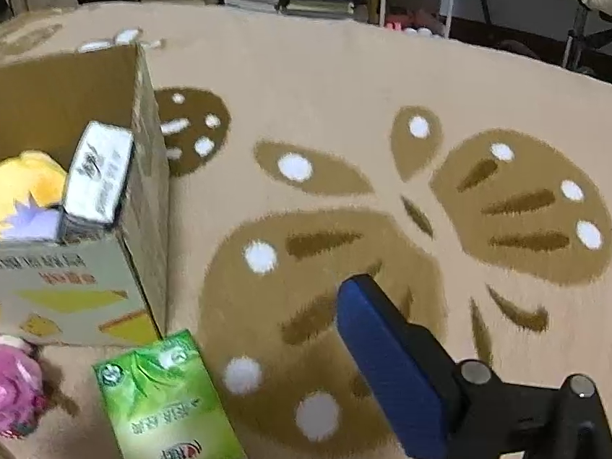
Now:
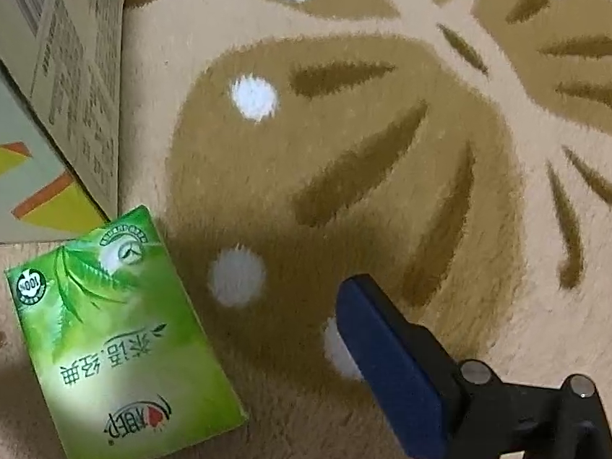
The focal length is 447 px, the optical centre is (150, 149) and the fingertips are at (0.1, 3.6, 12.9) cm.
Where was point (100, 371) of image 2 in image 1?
[158, 426]
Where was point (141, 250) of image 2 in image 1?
[186, 355]
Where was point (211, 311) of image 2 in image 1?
[225, 394]
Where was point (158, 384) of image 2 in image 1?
[194, 433]
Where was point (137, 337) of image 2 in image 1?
[182, 406]
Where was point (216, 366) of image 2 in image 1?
[229, 427]
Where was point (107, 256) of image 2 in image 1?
[164, 358]
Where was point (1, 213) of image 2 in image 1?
[90, 327]
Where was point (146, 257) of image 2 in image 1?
[189, 360]
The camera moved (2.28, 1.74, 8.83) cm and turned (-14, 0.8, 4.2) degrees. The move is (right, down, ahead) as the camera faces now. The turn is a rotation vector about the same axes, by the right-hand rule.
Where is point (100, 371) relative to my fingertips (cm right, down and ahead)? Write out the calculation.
Same point in image 1: (158, 426)
Lens distortion: too large to triangulate
Depth by eye ≈ 11.4 cm
Right of the camera ≈ -1.4 cm
Down from the camera ≈ 6.3 cm
From the fingertips = (right, down, depth) - fingertips = (-1.4, 6.3, 11.4) - (0.1, 3.6, 12.9) = (-1.5, 2.7, -1.5) cm
Would the fingertips close on that exact spot? no
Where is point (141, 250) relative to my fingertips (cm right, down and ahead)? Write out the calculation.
Same point in image 1: (186, 355)
Lens distortion: too large to triangulate
Depth by eye ≈ 13.3 cm
Right of the camera = (x - centre x) × depth / focal length = (141 - 150) × 13.3 / 447 = -0.3 cm
Down from the camera = (y - centre y) × depth / focal length = (250 - 149) × 13.3 / 447 = 3.0 cm
From the fingertips = (right, down, depth) - fingertips = (-0.3, 3.0, 13.3) - (0.1, 3.6, 12.9) = (-0.4, -0.6, 0.4) cm
Would the fingertips close on that exact spot? maybe
